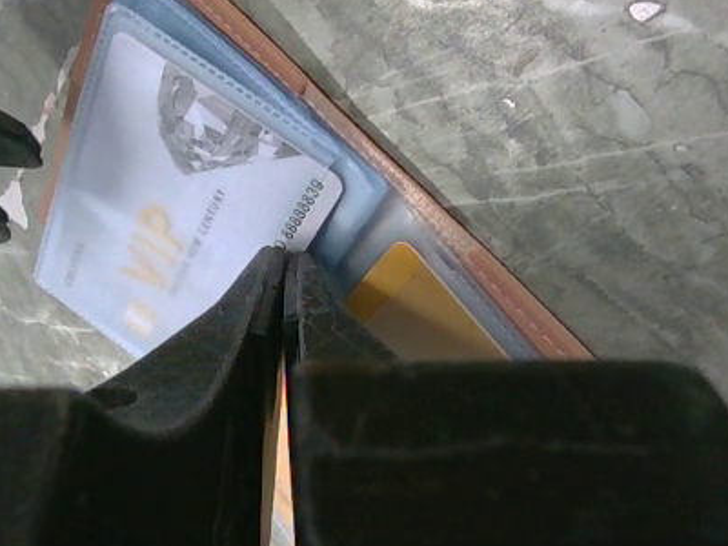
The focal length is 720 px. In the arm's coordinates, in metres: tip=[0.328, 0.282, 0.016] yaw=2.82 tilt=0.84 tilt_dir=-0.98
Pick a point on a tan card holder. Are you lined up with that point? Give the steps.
Tan card holder: pixel (321, 101)
Going straight down, the gripper lands at: (317, 246)
Gap right in the picture ≈ 0.002 m
Gap up in the picture ≈ 0.033 m
Picture right, in the arm's axes = (cos(yaw), sin(yaw)) = (cos(2.82), sin(2.82)) = (-0.949, 0.316)
Picture up, in the arm's axes = (-sin(yaw), cos(yaw)) = (-0.316, -0.949)
Move = gap right × picture right + gap up × picture up = 0.002 × (-0.949, 0.316) + 0.033 × (-0.316, -0.949) = (-0.012, -0.031) m
Target = tip + move = (0.328, 0.282) + (-0.012, -0.031) = (0.316, 0.251) m
Distance to move = √((-0.012)² + (-0.031)²) = 0.033 m
Lined up (within 0.02 m)? 0.033 ≥ 0.02, so no
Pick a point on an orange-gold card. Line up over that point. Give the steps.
Orange-gold card: pixel (406, 288)
Going straight down, the gripper lands at: (317, 246)
Gap right in the picture ≈ 0.027 m
Gap up in the picture ≈ 0.003 m
Picture right, in the arm's axes = (cos(yaw), sin(yaw)) = (cos(2.82), sin(2.82)) = (-0.949, 0.316)
Picture up, in the arm's axes = (-sin(yaw), cos(yaw)) = (-0.316, -0.949)
Move = gap right × picture right + gap up × picture up = 0.027 × (-0.949, 0.316) + 0.003 × (-0.316, -0.949) = (-0.027, 0.006) m
Target = tip + move = (0.328, 0.282) + (-0.027, 0.006) = (0.301, 0.288) m
Distance to move = √((-0.027)² + 0.006²) = 0.028 m
Already lined up (within 0.02 m)? 0.028 ≥ 0.02, so no
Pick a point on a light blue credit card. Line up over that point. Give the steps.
Light blue credit card: pixel (171, 221)
Going straight down, the gripper lands at: (317, 246)
Gap right in the picture ≈ -0.030 m
Gap up in the picture ≈ 0.002 m
Picture right, in the arm's axes = (cos(yaw), sin(yaw)) = (cos(2.82), sin(2.82)) = (-0.949, 0.316)
Picture up, in the arm's axes = (-sin(yaw), cos(yaw)) = (-0.316, -0.949)
Move = gap right × picture right + gap up × picture up = -0.030 × (-0.949, 0.316) + 0.002 × (-0.316, -0.949) = (0.028, -0.011) m
Target = tip + move = (0.328, 0.282) + (0.028, -0.011) = (0.356, 0.271) m
Distance to move = √(0.028² + (-0.011)²) = 0.030 m
Already lined up (within 0.02 m)? 0.030 ≥ 0.02, so no
